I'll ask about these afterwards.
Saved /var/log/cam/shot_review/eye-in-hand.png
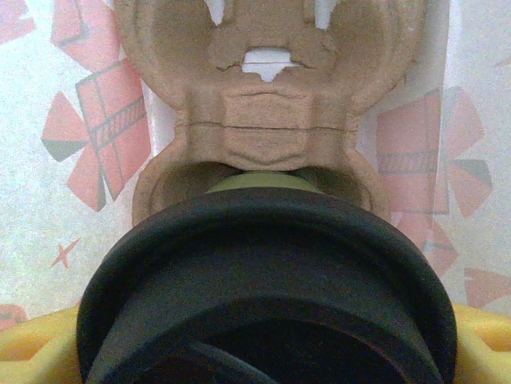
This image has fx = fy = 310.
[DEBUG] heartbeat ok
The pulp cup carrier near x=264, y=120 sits 11.3 centimeters from the camera.
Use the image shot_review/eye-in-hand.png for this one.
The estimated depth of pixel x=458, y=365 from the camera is 6.8 centimeters.
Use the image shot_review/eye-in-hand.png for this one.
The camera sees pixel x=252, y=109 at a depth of 11.2 centimeters.
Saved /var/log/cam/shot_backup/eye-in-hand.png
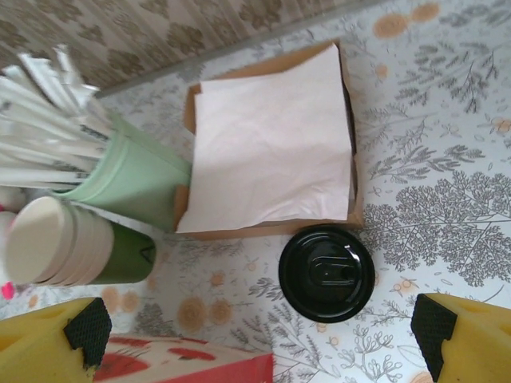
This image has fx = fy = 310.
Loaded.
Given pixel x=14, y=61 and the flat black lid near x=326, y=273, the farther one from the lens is pixel x=14, y=61.
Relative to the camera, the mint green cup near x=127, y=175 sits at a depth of 32.8 centimeters.
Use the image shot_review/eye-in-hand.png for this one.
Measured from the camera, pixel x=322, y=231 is 6.0 centimeters away.
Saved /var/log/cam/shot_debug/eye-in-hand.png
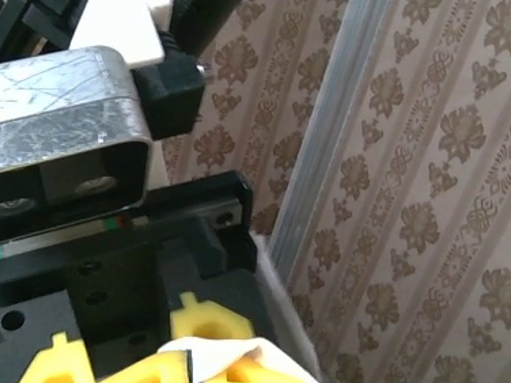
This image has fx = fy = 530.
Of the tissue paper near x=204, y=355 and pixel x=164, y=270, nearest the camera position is the tissue paper near x=204, y=355.
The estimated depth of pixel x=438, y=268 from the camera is 71.2 centimeters.
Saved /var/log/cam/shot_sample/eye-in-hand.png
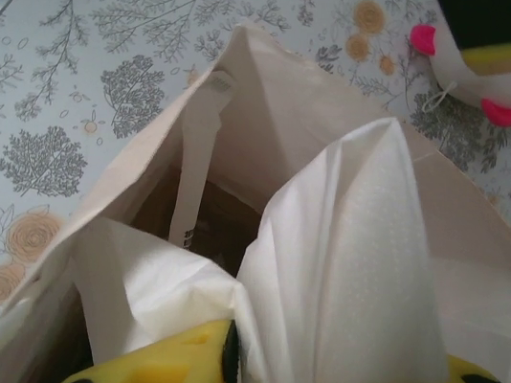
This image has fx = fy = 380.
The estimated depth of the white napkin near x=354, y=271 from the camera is 7.0 centimeters.
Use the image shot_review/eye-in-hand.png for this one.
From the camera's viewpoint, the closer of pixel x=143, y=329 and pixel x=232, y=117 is pixel x=143, y=329.
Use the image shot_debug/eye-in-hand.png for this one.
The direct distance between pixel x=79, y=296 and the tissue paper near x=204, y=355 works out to 7.4 centimeters.
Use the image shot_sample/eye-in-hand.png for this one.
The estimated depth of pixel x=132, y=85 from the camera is 32.9 centimeters.
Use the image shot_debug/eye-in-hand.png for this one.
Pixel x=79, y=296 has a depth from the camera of 14.9 centimeters.
